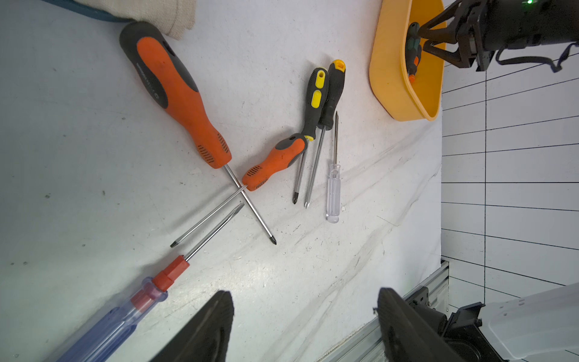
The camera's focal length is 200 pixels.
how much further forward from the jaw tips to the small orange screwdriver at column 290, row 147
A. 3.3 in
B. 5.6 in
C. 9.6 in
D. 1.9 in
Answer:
B.
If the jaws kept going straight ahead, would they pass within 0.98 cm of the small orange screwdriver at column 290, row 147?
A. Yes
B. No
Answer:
B.
